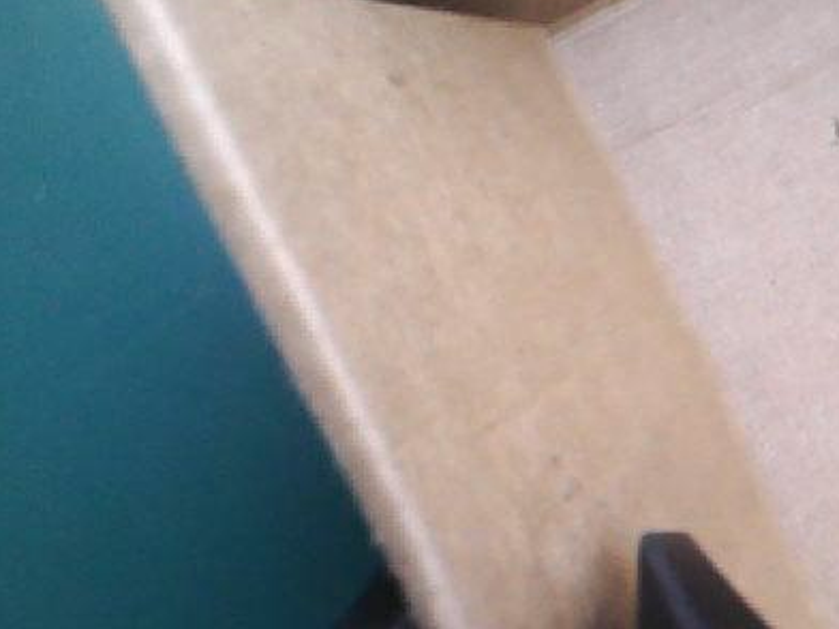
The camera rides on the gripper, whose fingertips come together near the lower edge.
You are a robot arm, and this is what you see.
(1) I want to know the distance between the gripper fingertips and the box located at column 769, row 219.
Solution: 94 millimetres.
